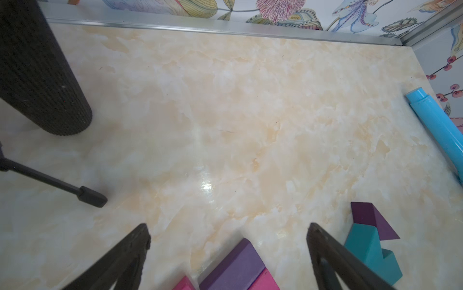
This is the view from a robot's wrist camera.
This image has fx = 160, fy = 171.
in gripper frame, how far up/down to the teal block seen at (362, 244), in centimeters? 10.7 cm down
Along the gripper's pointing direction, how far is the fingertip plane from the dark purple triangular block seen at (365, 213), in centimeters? approx. 9.0 cm
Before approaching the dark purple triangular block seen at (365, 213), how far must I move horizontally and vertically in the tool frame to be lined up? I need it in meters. 0.182 m right, 0.091 m down
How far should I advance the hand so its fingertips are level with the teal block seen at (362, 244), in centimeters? approx. 6.2 cm
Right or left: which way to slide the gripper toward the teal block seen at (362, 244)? right
